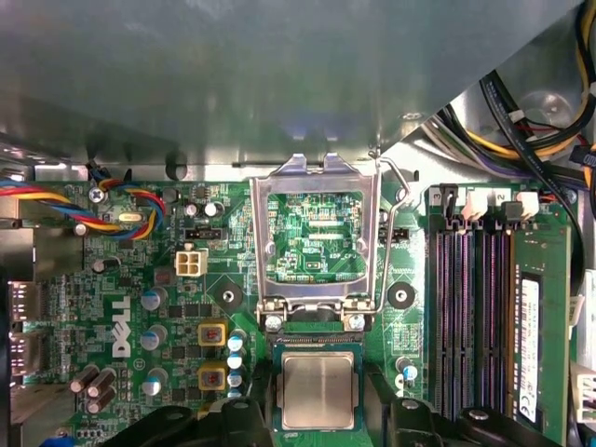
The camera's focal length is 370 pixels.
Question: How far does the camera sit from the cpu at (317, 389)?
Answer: About 15.3 centimeters.

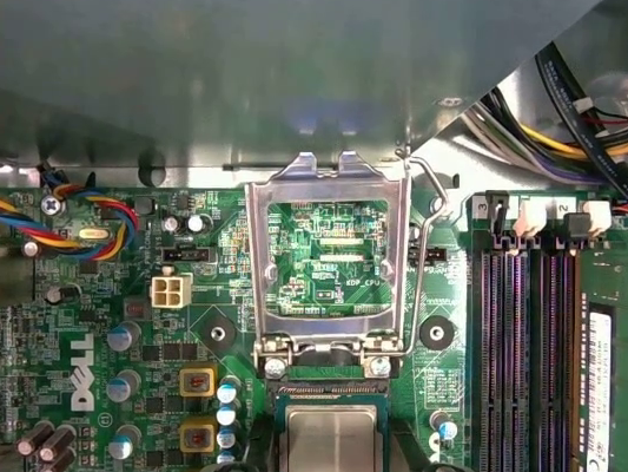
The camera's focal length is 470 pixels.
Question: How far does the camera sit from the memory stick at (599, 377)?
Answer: About 14.3 centimeters.

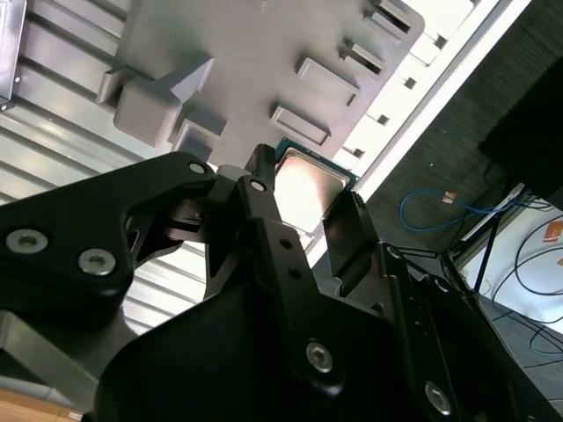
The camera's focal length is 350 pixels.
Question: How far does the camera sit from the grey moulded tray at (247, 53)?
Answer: About 29.8 centimeters.

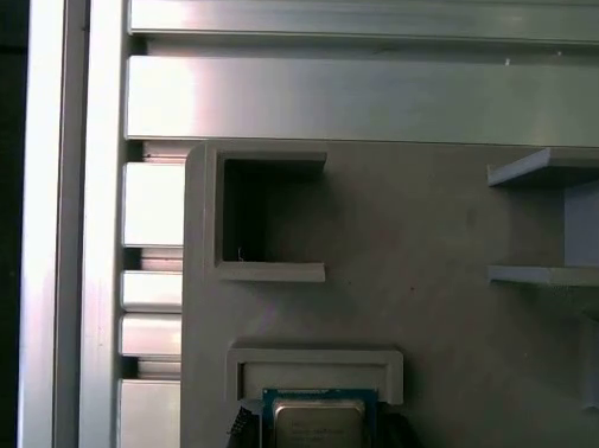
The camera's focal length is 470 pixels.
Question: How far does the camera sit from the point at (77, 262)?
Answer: About 17.3 centimeters.

